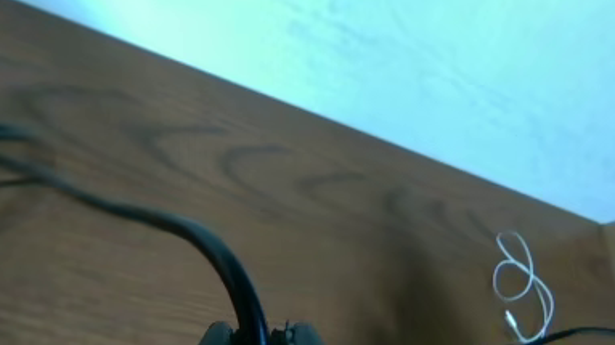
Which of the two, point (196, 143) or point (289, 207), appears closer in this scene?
point (196, 143)

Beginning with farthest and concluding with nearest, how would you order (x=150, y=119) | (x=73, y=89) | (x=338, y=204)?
(x=338, y=204) → (x=150, y=119) → (x=73, y=89)

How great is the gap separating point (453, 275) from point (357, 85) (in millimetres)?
292

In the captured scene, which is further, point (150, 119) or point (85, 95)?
point (150, 119)

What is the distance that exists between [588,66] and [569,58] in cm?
3.0

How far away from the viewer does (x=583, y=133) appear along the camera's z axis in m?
0.728

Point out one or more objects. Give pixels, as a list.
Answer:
- white cable (525, 291)
- black cable (108, 207)

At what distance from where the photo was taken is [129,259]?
0.457 meters

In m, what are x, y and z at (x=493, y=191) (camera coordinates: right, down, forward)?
(0.291, 0.030, 0.848)

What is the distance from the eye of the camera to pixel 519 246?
83.5cm

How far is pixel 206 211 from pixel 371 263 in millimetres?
221

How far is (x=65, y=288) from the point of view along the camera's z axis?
415 millimetres

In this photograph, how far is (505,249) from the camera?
0.811 metres

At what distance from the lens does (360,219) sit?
2.134 ft

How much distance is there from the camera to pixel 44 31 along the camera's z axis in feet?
1.592

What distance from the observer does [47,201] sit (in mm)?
431

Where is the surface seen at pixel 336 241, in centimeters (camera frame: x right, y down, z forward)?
(3.2, 8.0, 61.3)

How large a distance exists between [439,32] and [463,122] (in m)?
0.185
